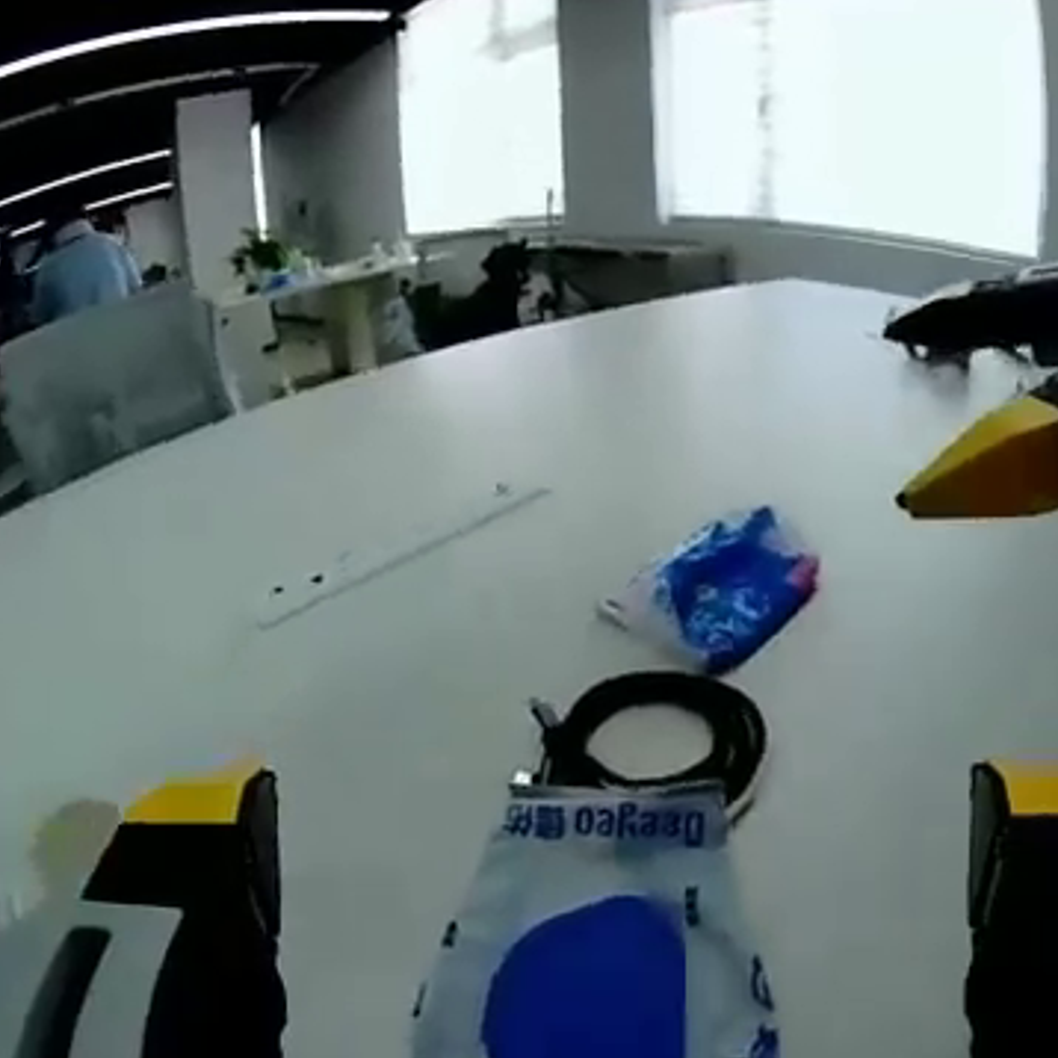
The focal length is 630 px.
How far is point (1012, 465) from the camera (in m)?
0.128
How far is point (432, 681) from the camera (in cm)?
36.2
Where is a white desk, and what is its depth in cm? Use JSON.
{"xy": [190, 642], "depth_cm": 38.7}
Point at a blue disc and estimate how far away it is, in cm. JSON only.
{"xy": [595, 1044], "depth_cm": 16.5}
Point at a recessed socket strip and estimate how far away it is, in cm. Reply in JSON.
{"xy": [403, 548], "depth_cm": 49.8}
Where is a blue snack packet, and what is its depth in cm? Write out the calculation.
Position in the image: (731, 586)
Edge pixels: (677, 547), (763, 645)
Apparent span = √((763 − 677)² + (645 − 547)²) = 130 px
Actual span ≈ 8.3 cm
Distance from the camera = focal length × actual span / apparent span = 630 × 8.3 / 130 = 40.2 cm
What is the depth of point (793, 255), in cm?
232.0
